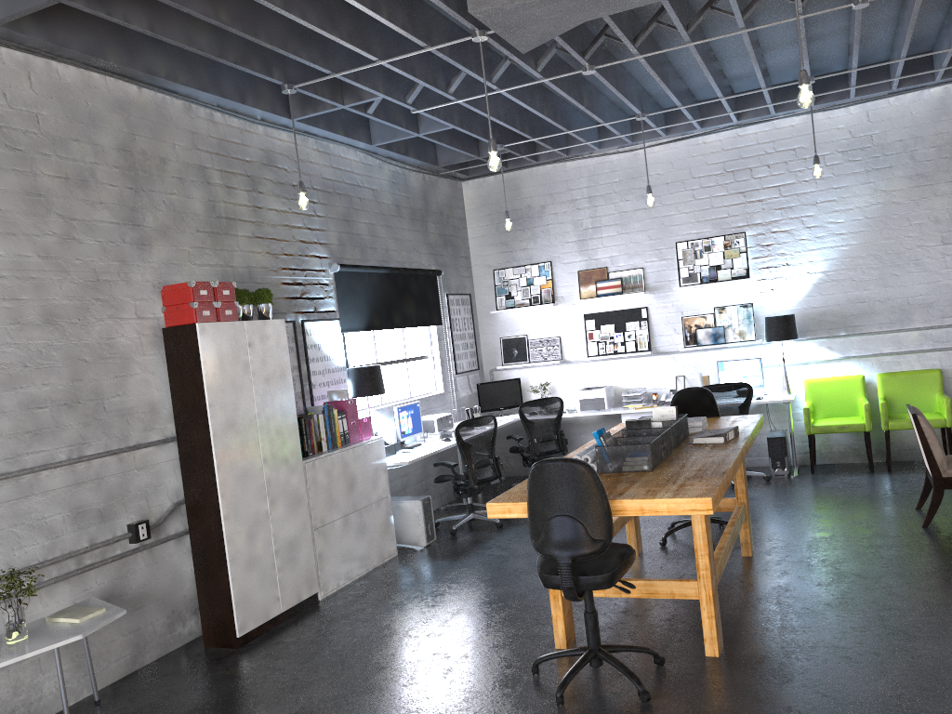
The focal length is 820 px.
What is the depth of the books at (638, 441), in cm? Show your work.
Endpoints: (617, 439), (655, 439)
True size ~ 22.9 cm
Apparent size = 655 - 617 = 38 px
Distance from the camera = focal length * true size / apparent size = 820 * 22.9 / 38 = 494.2 cm
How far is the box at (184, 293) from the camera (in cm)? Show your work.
Endpoints: (161, 296), (214, 290)
True size ~ 33.4 cm
Apparent size = sqrt((214 - 161)**2 + (296 - 290)**2) = 53 px
Distance from the camera = focal length * true size / apparent size = 820 * 33.4 / 53 = 516.8 cm
